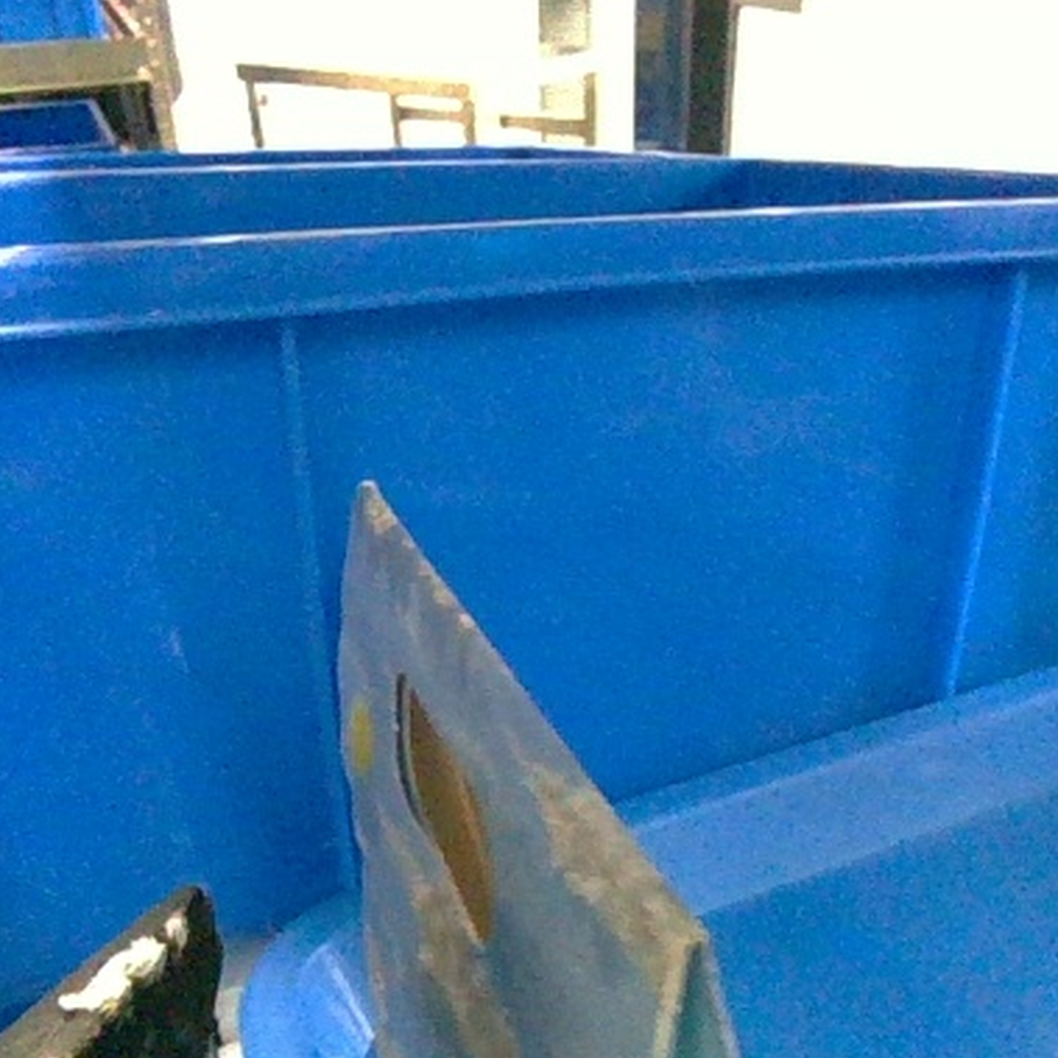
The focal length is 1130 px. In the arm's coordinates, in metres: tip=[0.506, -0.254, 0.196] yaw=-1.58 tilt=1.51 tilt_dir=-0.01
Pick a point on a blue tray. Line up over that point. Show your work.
Blue tray: pixel (917, 886)
Spot straight below the gripper: (693, 924)
Error right in the picture ≈ 0.089 m
Error up in the picture ≈ 0.169 m
Picture right, in the arm's axes = (cos(yaw), sin(yaw)) = (cos(-1.58), sin(-1.58)) = (-0.009, -1.000)
Picture up, in the arm's axes = (-sin(yaw), cos(yaw)) = (1.000, -0.009)
Move = error right · picture right + error up · picture up = 0.089 · (-0.009, -1.000) + 0.169 · (1.000, -0.009) = (0.168, -0.091) m
New position = tip + move = (0.506, -0.254) + (0.168, -0.091) = (0.674, -0.345) m
Length of the move = √(0.168² + (-0.091)²) = 0.191 m
Lined up already (within 0.02 m)? 0.191 ≥ 0.02, so no
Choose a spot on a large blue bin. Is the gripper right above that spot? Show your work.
Large blue bin: pixel (749, 439)
Spot straight below the gripper: (693, 924)
Error right in the picture ≈ 0.035 m
Error up in the picture ≈ 0.212 m
Picture right, in the arm's axes = (cos(yaw), sin(yaw)) = (cos(-1.58), sin(-1.58)) = (-0.009, -1.000)
Picture up, in the arm's axes = (-sin(yaw), cos(yaw)) = (1.000, -0.009)
Move = error right · picture right + error up · picture up = 0.035 · (-0.009, -1.000) + 0.212 · (1.000, -0.009) = (0.212, -0.037) m
New position = tip + move = (0.506, -0.254) + (0.212, -0.037) = (0.718, -0.291) m
Length of the move = √(0.212² + (-0.037)²) = 0.215 m
Lined up (within 0.02 m)? 0.215 ≥ 0.02, so no
